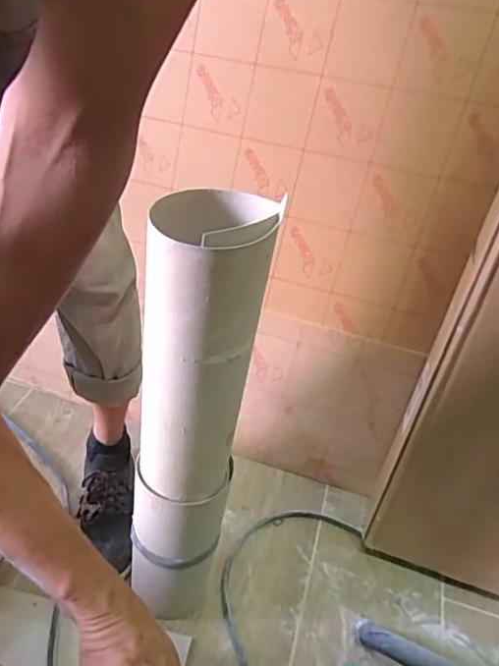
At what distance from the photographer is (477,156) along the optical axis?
835 mm

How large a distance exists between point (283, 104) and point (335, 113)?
79mm

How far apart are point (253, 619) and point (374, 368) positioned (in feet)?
1.457

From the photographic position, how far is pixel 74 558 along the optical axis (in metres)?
0.302

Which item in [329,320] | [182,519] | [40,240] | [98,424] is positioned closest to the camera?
[40,240]

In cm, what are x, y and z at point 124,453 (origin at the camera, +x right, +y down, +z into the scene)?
(-20.2, 19.5, 85.0)

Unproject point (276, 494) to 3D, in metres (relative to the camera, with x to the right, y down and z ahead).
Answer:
(0.047, 0.290, 0.958)

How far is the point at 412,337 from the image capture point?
2.982ft

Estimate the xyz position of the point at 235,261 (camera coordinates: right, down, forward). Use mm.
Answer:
(-12, -53, 429)

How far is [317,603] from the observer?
31.61 inches

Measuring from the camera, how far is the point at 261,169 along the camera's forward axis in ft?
2.980

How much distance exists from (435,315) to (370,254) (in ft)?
0.455

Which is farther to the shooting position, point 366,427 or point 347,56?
point 366,427

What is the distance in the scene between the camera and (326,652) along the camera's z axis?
2.425 ft

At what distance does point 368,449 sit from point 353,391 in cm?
10.9

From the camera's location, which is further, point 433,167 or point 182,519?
point 433,167

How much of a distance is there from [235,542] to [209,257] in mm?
599

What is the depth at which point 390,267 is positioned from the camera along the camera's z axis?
906 millimetres

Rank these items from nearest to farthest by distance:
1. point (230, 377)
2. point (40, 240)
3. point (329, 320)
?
point (40, 240) → point (230, 377) → point (329, 320)

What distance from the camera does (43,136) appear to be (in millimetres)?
282

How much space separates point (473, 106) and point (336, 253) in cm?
26.4

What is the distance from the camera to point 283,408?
989mm

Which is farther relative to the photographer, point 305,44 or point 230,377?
point 305,44
